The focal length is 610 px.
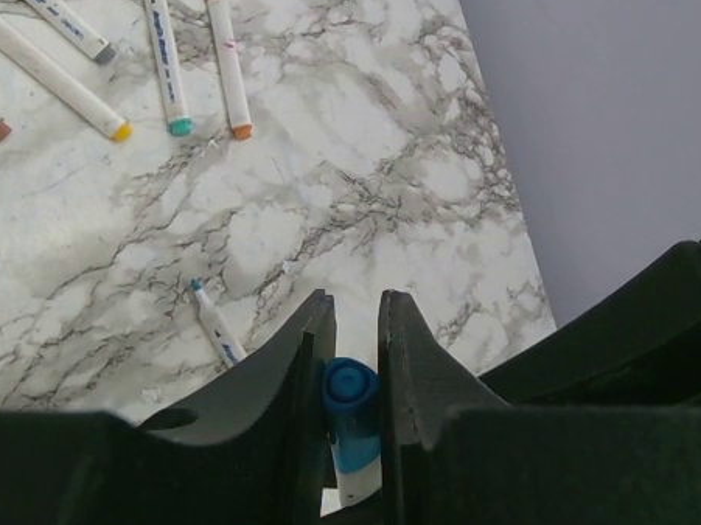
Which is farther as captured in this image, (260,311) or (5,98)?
(260,311)

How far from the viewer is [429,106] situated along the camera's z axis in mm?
577

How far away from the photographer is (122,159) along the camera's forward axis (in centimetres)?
32.9

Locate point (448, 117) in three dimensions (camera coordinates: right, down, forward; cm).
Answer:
(9.9, -14.6, 60.2)

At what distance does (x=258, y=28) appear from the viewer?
42.2 cm

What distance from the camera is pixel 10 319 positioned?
0.911 feet

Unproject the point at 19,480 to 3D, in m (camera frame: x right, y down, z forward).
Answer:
(-0.017, 0.011, 0.033)

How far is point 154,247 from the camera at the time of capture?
336 millimetres

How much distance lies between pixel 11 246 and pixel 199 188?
0.110 metres

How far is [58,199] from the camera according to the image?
11.87 inches

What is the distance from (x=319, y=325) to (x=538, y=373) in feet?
0.218

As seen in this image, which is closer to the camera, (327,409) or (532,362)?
(327,409)

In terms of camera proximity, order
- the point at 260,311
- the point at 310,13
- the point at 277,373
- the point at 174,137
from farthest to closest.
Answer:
1. the point at 310,13
2. the point at 260,311
3. the point at 174,137
4. the point at 277,373

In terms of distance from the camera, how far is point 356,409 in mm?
115

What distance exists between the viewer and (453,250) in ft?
1.848

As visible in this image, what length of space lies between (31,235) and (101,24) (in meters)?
0.126

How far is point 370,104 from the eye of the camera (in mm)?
506

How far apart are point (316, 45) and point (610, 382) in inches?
15.28

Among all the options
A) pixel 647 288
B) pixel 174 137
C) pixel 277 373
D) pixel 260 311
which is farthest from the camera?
pixel 260 311

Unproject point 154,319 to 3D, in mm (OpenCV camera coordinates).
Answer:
(-103, 30, 330)

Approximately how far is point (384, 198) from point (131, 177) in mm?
222

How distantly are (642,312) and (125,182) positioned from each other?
272 millimetres

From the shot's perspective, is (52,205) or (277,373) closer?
(277,373)
